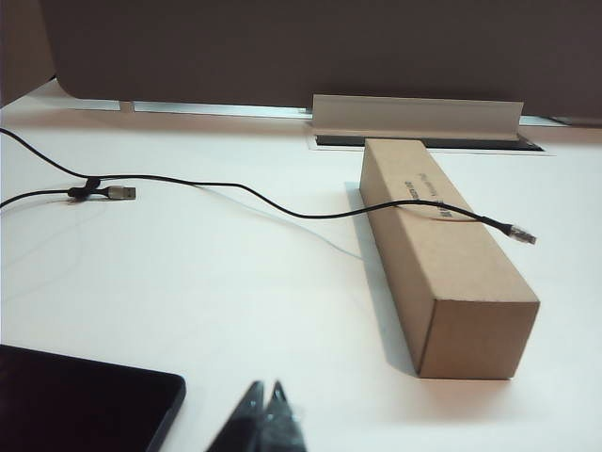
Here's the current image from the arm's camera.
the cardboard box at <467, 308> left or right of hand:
right
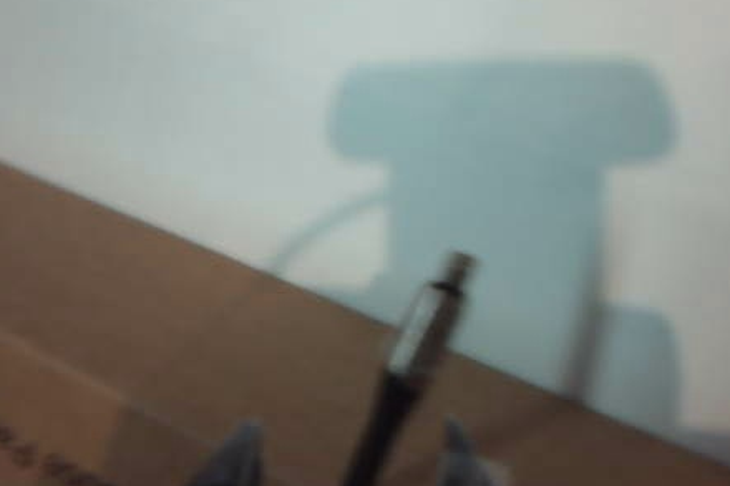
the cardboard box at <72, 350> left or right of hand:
left
